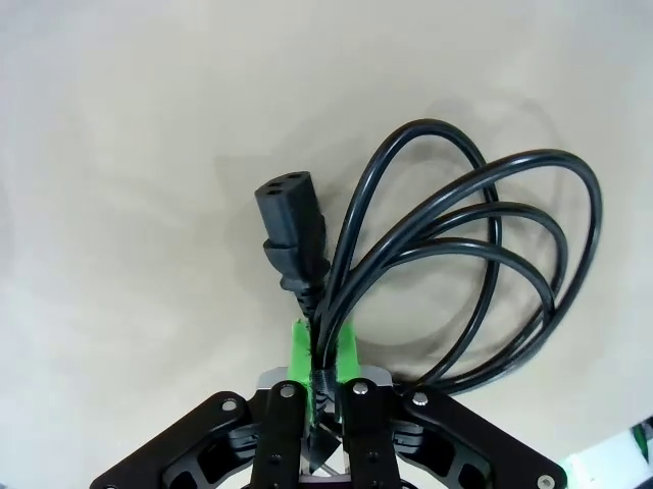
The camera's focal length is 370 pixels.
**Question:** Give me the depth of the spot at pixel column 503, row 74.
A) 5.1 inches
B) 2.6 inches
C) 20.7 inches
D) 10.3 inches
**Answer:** A)

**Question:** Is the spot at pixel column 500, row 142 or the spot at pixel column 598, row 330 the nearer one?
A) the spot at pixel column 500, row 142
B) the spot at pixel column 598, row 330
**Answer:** A)

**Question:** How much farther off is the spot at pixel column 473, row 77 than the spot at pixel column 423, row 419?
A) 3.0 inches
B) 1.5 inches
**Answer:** B)

